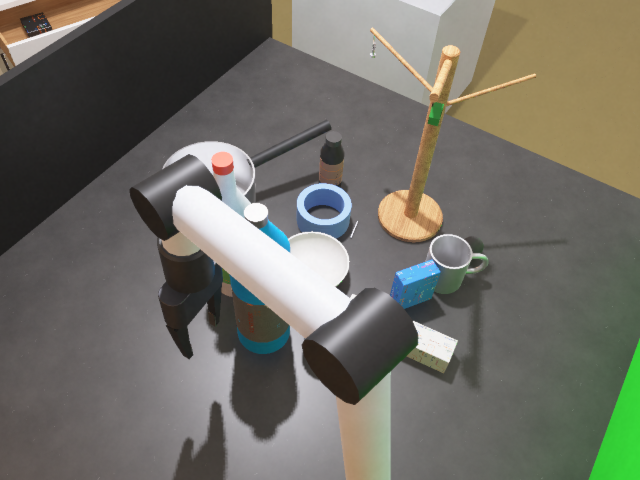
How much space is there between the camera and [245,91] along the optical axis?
138.7cm

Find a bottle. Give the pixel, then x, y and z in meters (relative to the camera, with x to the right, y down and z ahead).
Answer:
[332,160], at (0.024, -0.150, 1.142)

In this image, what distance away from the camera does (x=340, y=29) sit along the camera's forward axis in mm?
2086

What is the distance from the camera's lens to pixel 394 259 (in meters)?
1.117

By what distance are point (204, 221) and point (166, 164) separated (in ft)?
1.993

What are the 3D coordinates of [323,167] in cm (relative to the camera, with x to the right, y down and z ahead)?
(0.7, -14.0, 116.6)

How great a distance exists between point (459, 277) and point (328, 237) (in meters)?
0.242

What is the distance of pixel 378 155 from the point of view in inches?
50.38

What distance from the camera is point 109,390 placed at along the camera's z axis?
3.093ft

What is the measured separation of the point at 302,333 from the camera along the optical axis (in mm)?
476

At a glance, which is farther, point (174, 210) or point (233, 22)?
point (233, 22)

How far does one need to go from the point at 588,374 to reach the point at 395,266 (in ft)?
1.205

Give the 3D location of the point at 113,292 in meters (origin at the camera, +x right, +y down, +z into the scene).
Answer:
(-0.359, 0.091, 1.050)

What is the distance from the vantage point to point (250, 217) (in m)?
0.764

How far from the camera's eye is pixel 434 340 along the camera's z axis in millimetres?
973

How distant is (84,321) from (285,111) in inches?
24.76

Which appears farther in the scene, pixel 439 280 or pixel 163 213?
pixel 439 280
